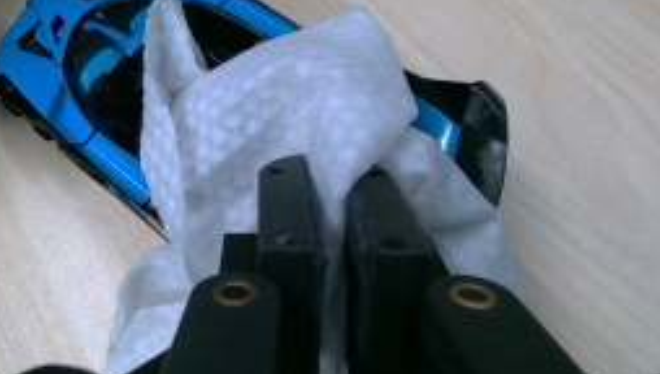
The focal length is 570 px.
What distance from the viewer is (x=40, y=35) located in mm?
152

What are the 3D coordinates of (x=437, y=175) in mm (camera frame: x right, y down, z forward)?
(18, -2, 100)

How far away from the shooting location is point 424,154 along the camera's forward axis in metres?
0.10

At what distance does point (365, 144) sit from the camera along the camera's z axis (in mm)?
96

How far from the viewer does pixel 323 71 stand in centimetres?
10.2

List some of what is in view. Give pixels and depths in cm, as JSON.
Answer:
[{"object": "white wipe", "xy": [300, 128], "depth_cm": 10.1}, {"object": "blue toy car", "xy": [92, 45], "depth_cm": 14.8}]

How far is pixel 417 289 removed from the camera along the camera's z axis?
0.246ft

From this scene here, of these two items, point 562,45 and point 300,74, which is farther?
point 562,45

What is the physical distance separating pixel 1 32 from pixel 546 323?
18.9 cm

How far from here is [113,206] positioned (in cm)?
15.3

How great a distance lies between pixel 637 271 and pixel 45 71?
0.16 meters

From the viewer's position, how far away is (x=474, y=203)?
0.335ft

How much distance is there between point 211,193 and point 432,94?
0.154ft

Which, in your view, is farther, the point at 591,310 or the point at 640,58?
the point at 640,58

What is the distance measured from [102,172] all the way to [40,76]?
3.6cm

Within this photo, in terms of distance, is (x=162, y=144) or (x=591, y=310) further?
(x=591, y=310)

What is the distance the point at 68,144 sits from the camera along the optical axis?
0.14 meters

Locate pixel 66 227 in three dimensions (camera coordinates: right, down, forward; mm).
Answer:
(-74, 11, 152)
